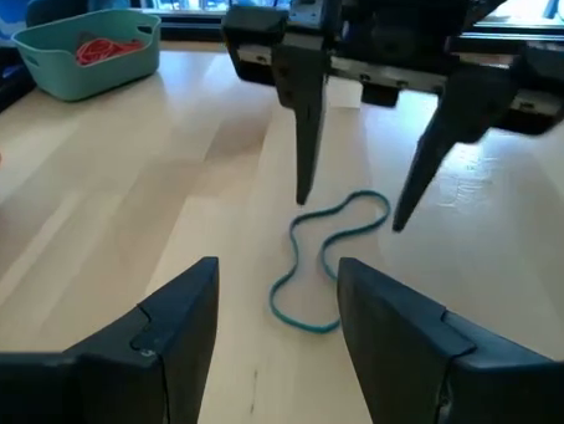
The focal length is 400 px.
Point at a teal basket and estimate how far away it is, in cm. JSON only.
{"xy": [62, 76], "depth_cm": 40.9}
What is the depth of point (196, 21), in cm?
59.0
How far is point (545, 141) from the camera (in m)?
0.355
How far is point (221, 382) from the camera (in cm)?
19.3
